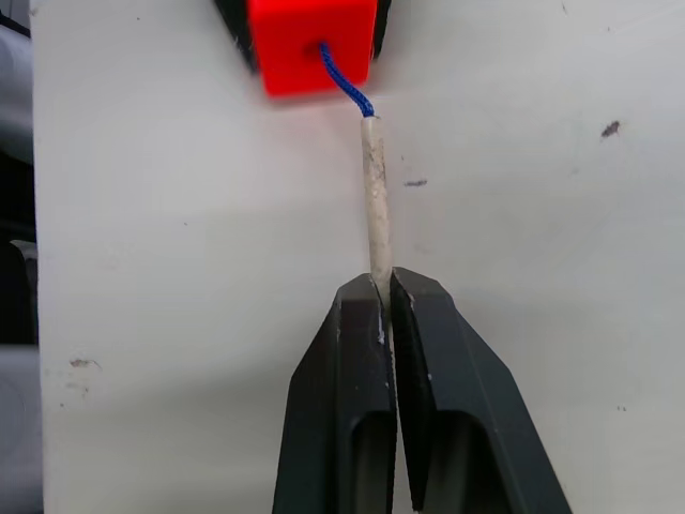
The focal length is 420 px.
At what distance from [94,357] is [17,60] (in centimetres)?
31.7

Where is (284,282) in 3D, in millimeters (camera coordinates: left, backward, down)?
(14, -102, 7)

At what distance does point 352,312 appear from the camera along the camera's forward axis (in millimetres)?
73

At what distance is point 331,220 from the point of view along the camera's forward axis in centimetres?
10.7

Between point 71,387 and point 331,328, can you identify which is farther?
point 71,387

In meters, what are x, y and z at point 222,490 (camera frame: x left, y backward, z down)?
(0.025, -0.087, 0.050)

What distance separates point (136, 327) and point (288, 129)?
6.4 centimetres

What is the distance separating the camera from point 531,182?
0.360ft

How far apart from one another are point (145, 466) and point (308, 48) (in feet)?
0.341

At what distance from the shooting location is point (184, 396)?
9.5 cm

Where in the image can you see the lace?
[345, 79]

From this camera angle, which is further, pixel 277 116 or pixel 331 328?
pixel 277 116

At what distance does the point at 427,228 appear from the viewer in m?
0.104

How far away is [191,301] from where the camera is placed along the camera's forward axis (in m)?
0.102

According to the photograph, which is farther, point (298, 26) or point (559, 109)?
point (559, 109)

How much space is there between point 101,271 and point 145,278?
1.2 cm

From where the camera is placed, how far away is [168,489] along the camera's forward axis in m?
0.088

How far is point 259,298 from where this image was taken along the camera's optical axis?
0.332 ft
